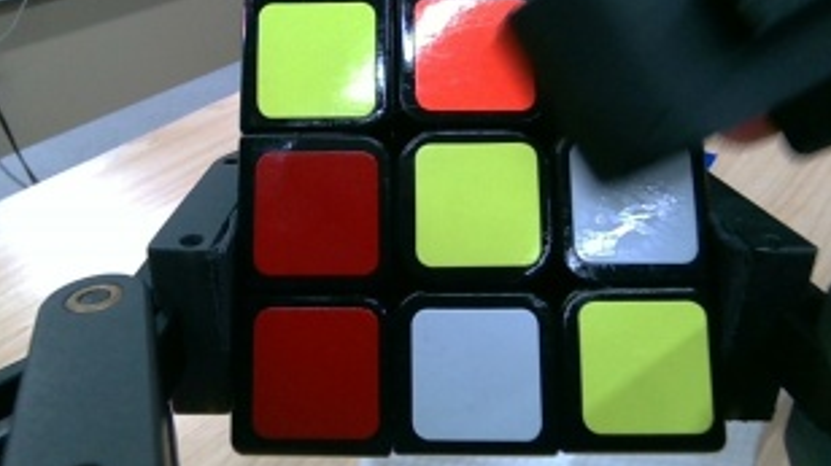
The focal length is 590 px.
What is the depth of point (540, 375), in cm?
7.3
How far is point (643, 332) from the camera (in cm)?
7.3
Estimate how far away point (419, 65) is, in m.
0.079
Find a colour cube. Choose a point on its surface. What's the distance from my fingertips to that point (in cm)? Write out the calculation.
Where the fingertips would meet: pixel (439, 187), depth: about 11.2 cm
Colour cube: pixel (473, 292), depth: about 7.5 cm
Ahead = object depth - fingertip depth = 7.5 - 11.2 = -3.7 cm
Right of the fingertips: about 0.1 cm
Down from the fingertips: about 1.3 cm
Distance = sqrt(ahead^2 + right^2 + down^2) = sqrt((-3.7)^2 + 0.1^2 + 1.3^2) = 3.9 cm
